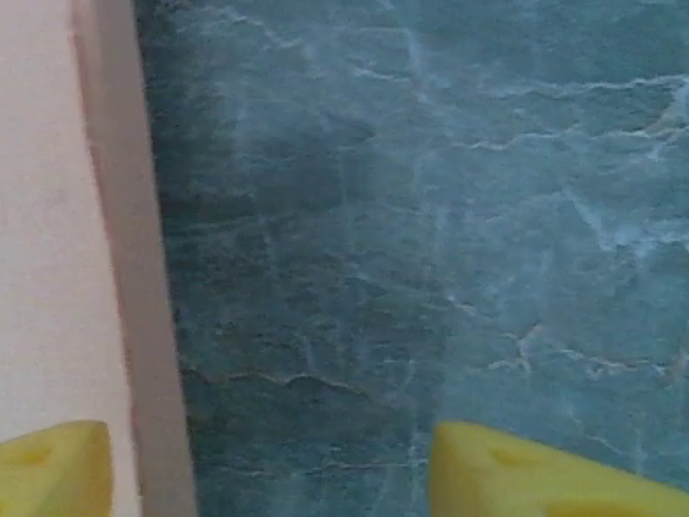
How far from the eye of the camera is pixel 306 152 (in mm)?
137

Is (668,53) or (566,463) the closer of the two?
(566,463)

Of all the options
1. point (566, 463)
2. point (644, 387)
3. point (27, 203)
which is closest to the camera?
point (566, 463)

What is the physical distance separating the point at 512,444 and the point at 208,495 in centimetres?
7.9

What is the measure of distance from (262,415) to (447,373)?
0.04m

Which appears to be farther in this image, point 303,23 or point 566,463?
point 303,23

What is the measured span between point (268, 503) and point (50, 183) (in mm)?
78

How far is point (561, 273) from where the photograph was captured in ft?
0.47

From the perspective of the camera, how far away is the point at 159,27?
0.13 m

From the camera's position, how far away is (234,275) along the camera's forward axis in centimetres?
13.9

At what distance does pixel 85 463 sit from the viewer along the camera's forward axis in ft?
0.27

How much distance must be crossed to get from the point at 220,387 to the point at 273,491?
0.95 inches

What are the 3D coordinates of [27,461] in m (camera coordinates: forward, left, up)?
(0.078, 0.037, -0.024)

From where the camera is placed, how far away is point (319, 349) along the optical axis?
14.2cm

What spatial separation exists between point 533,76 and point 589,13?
0.055 feet

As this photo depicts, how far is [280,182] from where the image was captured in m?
0.14

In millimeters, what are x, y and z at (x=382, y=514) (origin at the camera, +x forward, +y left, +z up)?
(148, -7, -52)

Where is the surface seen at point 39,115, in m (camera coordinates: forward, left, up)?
(0.122, 0.057, 0.027)

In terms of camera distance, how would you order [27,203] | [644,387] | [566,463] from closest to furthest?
[566,463] → [27,203] → [644,387]

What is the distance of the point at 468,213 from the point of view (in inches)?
5.55

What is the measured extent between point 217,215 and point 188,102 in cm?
2.3

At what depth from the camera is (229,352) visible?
0.14 m

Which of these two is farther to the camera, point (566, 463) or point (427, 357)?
point (427, 357)
